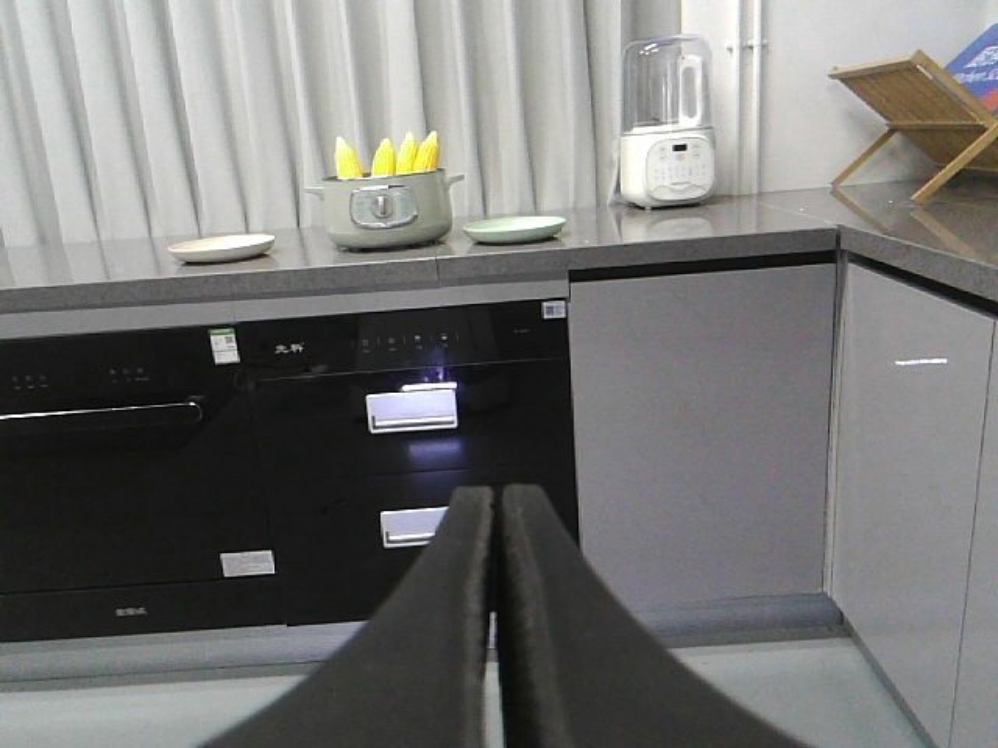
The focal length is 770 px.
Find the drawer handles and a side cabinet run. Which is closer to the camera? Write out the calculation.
Drawer handles: at (412, 410), depth ≈ 141.1 cm
Side cabinet run: at (913, 469), depth ≈ 114.1 cm
Comparison: 114.1 < 141.1
Closer to the camera: side cabinet run
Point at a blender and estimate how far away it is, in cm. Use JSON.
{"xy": [666, 123], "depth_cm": 174.3}
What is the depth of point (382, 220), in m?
1.383
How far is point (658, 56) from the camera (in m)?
1.733
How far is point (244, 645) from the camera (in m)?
1.560
